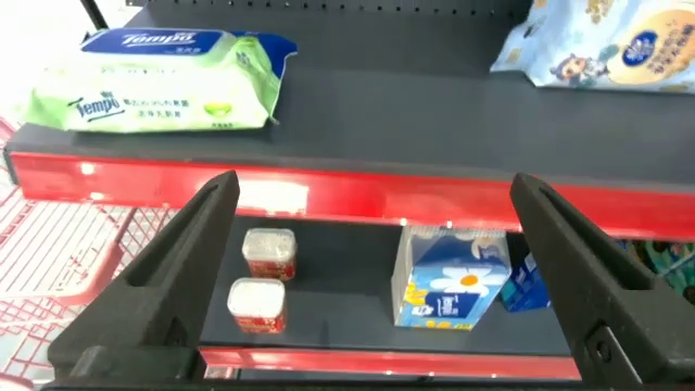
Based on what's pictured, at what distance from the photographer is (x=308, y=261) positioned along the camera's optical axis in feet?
2.284

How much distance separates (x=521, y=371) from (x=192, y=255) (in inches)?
26.28

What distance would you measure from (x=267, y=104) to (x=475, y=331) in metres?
0.539

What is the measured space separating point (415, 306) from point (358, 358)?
136 millimetres

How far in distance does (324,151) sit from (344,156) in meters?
0.017

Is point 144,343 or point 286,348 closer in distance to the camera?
point 144,343

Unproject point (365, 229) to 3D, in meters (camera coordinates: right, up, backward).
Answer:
(0.040, -0.069, -0.743)

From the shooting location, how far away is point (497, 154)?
0.963 feet

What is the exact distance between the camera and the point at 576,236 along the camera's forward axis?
9.2 centimetres

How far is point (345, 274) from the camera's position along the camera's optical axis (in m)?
0.681

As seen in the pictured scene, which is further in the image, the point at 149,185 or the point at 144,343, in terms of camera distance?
the point at 149,185

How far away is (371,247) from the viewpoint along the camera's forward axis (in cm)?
71.9

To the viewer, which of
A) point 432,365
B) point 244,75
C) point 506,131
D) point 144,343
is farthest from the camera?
point 432,365

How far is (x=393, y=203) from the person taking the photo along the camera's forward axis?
0.908ft

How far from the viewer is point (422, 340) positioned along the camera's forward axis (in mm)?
603

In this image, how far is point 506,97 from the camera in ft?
1.146

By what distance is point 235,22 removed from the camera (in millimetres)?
442

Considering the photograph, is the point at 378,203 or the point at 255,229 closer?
the point at 378,203

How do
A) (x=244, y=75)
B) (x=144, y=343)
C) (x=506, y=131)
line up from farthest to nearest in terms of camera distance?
(x=506, y=131) → (x=244, y=75) → (x=144, y=343)

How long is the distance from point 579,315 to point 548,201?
3.5 cm

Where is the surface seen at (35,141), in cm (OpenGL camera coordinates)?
(-24.8, 4.4, -28.2)

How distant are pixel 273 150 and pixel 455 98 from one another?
185 millimetres

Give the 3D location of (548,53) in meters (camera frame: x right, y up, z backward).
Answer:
(0.193, 0.137, -0.337)
